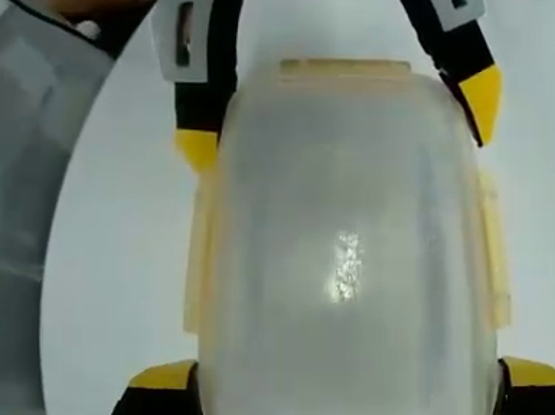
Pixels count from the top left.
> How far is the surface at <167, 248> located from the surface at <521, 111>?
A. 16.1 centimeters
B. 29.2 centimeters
B
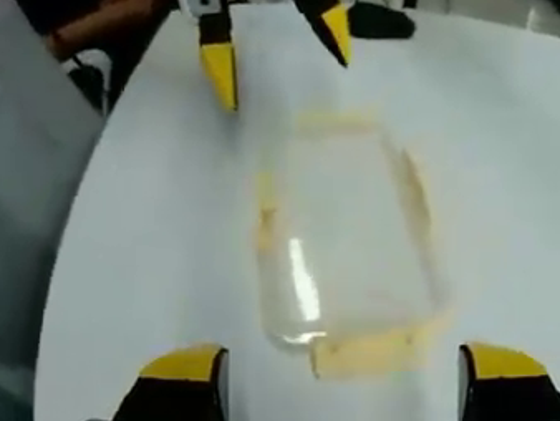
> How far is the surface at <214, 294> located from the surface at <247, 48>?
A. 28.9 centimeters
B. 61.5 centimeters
A
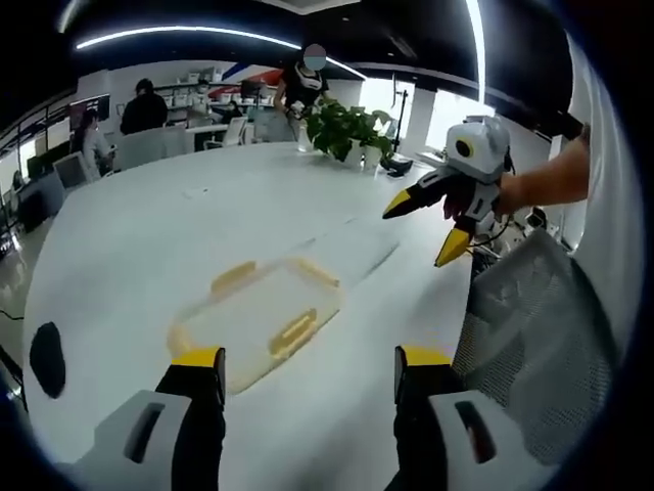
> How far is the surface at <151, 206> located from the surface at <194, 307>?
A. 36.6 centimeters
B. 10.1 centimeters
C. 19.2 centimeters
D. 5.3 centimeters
A
